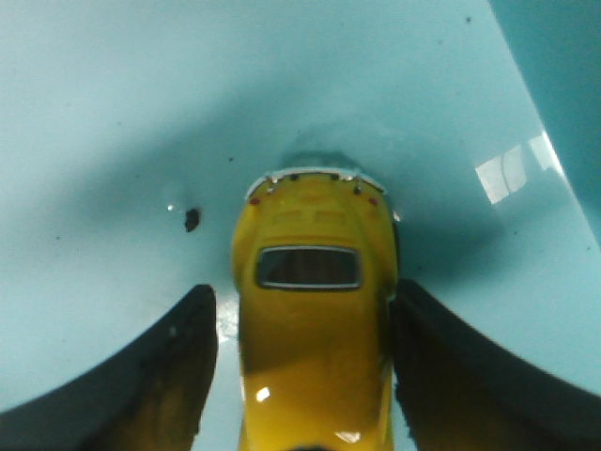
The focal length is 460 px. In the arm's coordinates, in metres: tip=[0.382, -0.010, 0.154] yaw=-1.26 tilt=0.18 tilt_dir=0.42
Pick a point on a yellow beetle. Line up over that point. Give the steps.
Yellow beetle: pixel (314, 253)
Where the gripper would land: (299, 338)
Gap right in the image: about 0.003 m
Gap up in the image: about 0.023 m
Image right, in the arm's axes = (cos(yaw), sin(yaw)) = (cos(-1.26), sin(-1.26)) = (0.306, -0.952)
Image up, in the arm's axes = (-sin(yaw), cos(yaw)) = (0.952, 0.306)
Move = gap right * image right + gap up * image up = 0.003 * (0.306, -0.952) + 0.023 * (0.952, 0.306) = (0.023, 0.004) m
Goal = tip + move = (0.382, -0.010) + (0.023, 0.004) = (0.405, -0.006) m
Length of the move = sqrt(0.023^2 + 0.004^2) = 0.023 m
Lined up before the move (within 0.02 m)? 0.023 >= 0.02, so no
